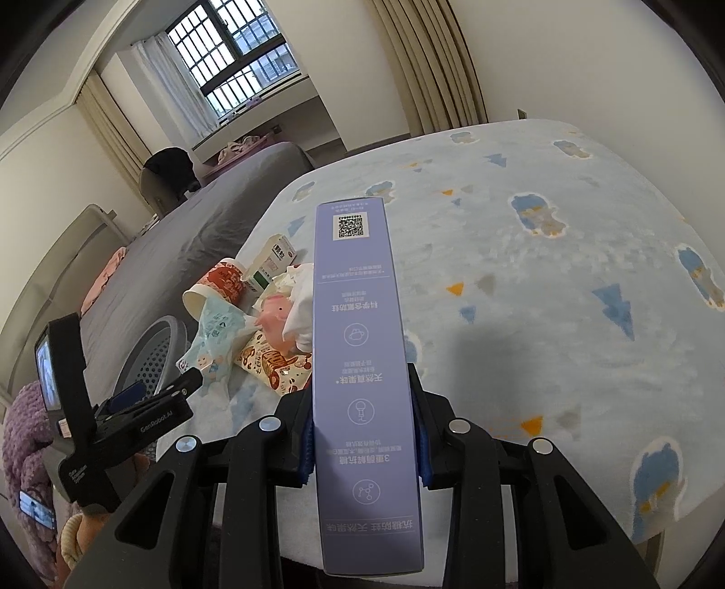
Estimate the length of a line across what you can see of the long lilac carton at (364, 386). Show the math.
Physical span ≈ 3.2 cm
Edges: (313, 390), (408, 384)
Span in pixels = √((408 − 313)² + (390 − 384)²) = 95 px
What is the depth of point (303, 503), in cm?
16.4
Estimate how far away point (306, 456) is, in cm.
7.2
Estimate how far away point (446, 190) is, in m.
0.341
